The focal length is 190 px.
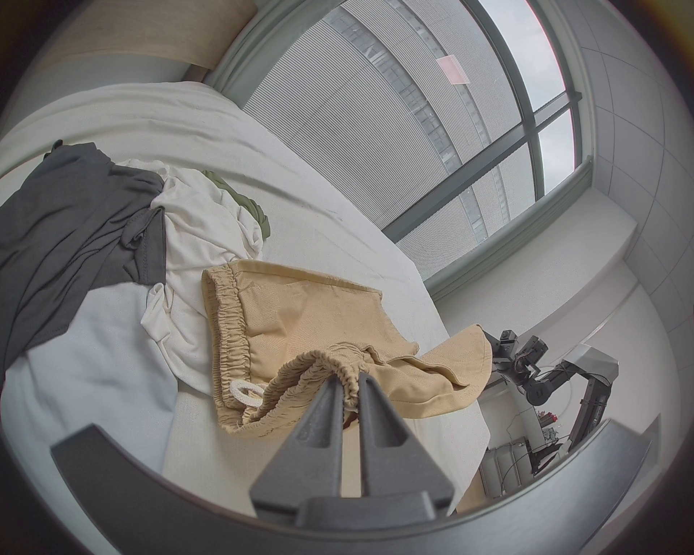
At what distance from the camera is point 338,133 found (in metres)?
0.947

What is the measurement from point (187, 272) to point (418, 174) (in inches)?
57.76

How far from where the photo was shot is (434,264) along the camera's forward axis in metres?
1.731

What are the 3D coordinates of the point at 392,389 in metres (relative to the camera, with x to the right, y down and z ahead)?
(0.027, 0.065, 0.098)

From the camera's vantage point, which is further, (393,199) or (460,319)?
(460,319)

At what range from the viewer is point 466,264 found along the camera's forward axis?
1634 millimetres

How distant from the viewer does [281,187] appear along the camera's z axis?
0.479 metres

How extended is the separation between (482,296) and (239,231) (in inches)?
85.09

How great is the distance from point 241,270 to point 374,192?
1.275m

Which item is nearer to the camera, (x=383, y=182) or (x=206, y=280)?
(x=206, y=280)

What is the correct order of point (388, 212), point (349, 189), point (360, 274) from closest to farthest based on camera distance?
point (360, 274) < point (349, 189) < point (388, 212)

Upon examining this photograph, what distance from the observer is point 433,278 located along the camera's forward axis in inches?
70.24

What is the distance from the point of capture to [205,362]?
0.143m

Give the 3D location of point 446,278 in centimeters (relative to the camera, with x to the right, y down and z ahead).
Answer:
(100.1, 1.0, 173.7)

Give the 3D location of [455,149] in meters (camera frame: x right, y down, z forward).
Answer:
(0.805, -0.942, 1.086)

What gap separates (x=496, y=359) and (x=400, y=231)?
3.972 ft

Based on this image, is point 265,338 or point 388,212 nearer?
point 265,338

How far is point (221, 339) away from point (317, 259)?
0.992 feet

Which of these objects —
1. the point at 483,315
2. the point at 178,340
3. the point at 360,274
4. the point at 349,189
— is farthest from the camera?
the point at 483,315

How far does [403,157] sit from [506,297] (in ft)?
5.367

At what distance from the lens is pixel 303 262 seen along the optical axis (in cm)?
38.0

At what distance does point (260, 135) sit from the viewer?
62.0 centimetres

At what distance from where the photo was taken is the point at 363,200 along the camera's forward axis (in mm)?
1300
